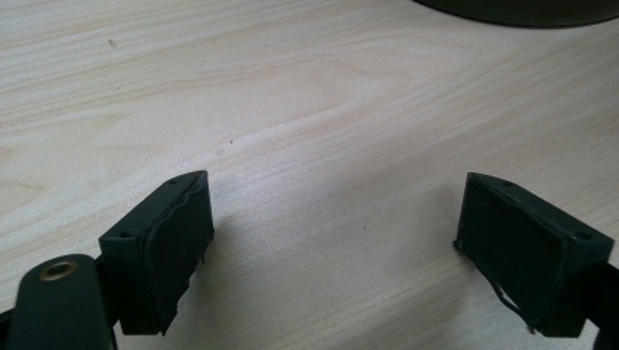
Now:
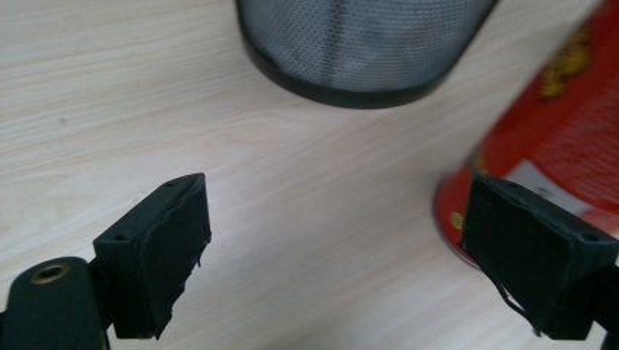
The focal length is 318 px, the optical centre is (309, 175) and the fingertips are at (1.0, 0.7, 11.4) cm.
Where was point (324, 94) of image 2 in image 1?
[476, 7]
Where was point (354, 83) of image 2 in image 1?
out of view
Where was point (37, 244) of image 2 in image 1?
[82, 214]
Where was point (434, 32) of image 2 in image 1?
out of view
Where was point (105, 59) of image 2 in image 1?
out of view
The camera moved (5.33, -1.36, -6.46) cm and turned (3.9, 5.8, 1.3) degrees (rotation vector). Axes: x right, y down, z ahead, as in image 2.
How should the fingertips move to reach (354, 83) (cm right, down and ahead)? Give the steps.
In image 1: out of view, so can't triangulate
Depth by eye ≈ 20.8 cm
Right of the camera = (x - centre x) × depth / focal length = (354 - 309) × 20.8 / 318 = 2.9 cm
Down from the camera = (y - centre y) × depth / focal length = (83 - 175) × 20.8 / 318 = -6.0 cm
Offset = (right, down, depth) - fingertips = (2.9, -6.0, 20.8) - (1.0, 0.7, 11.4) = (1.9, -6.7, 9.4) cm
Between the fingers? no
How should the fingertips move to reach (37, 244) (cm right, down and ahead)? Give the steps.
In image 1: (82, 214)
Lens distortion: small
With the camera's turn undone = (82, 214) rotated by (-3.9, -5.8, -1.3) degrees = (28, 247)
Disparity in x = 28 - 37 = -9 px, too small to triangulate
Depth by eye ≈ 16.2 cm
Right of the camera ≈ -14.0 cm
Down from the camera ≈ 3.6 cm
Offset = (right, down, depth) - fingertips = (-14.0, 3.6, 16.2) - (1.0, 0.7, 11.4) = (-15.0, 2.9, 4.8) cm
Between the fingers? no
